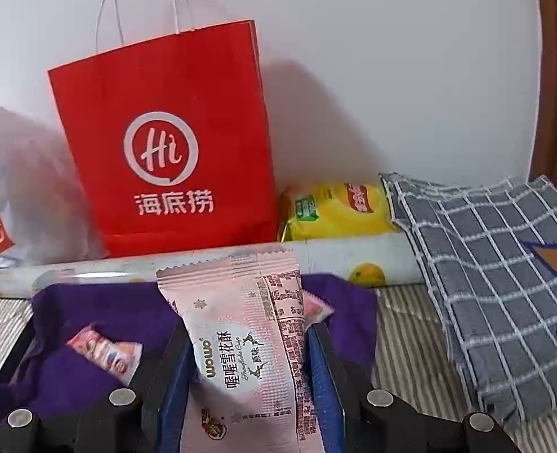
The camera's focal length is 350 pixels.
pixel (199,71) depth (from camera) = 29.5 centimeters
pixel (478,80) distance from viewpoint = 42.1 centimeters
pixel (471,210) depth estimate = 37.2 centimeters
pixel (435,29) depth value = 38.7 centimeters
